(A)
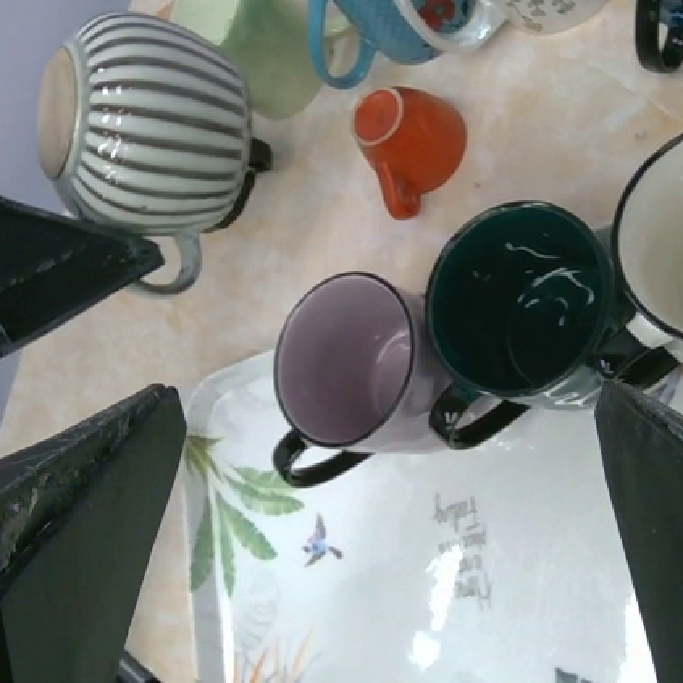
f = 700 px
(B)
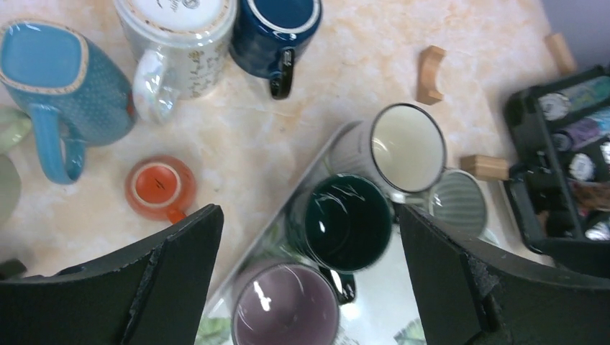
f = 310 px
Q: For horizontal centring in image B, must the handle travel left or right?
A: right
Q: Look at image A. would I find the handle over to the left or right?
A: right
